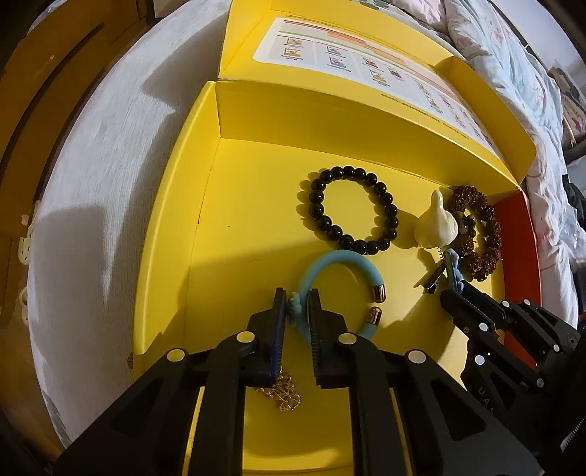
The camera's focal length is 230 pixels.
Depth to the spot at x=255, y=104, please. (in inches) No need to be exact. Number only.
5
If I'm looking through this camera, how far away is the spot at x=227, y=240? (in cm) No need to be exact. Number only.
13
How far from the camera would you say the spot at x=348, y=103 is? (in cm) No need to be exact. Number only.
12
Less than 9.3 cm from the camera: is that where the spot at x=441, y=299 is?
no
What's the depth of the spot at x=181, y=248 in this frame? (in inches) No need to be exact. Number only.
4
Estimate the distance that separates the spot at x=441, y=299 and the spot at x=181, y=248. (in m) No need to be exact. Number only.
0.18
